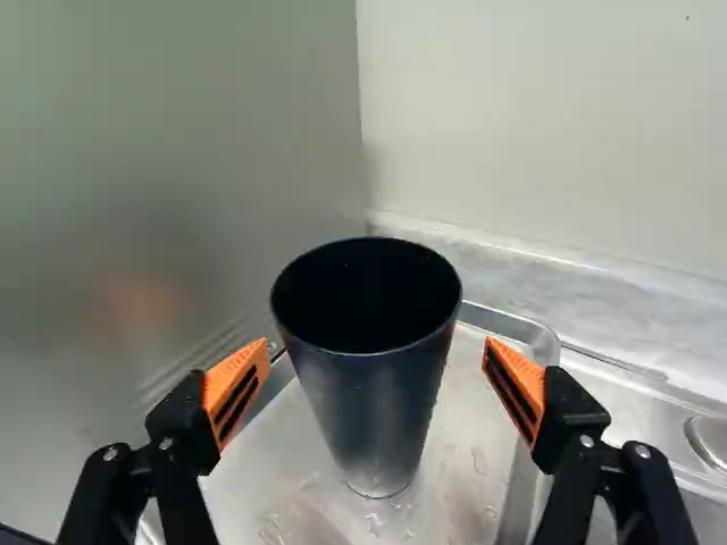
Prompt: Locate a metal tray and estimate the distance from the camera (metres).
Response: (464,460), 0.214 m

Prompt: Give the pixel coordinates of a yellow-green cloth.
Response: no yellow-green cloth in this image

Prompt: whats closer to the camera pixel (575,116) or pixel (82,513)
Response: pixel (82,513)

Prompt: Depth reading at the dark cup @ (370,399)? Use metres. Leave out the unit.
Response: 0.113

